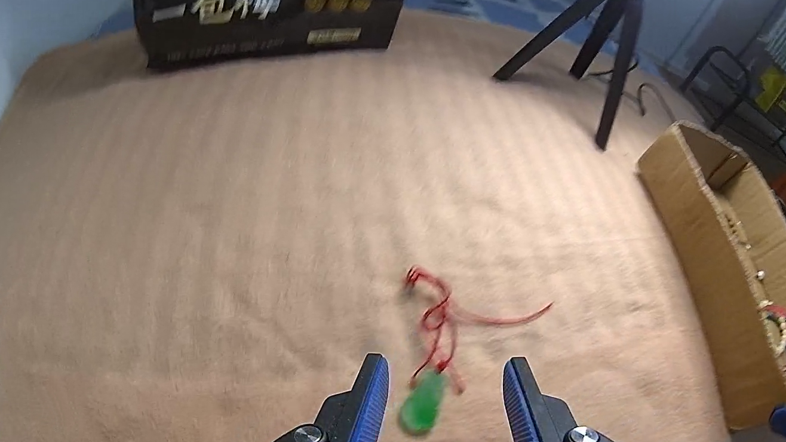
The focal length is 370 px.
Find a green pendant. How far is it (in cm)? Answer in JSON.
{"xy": [421, 404], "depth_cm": 16.2}
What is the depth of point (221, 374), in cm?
14.3
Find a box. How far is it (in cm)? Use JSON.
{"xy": [705, 254], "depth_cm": 22.7}
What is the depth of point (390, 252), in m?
0.196
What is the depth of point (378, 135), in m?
0.238
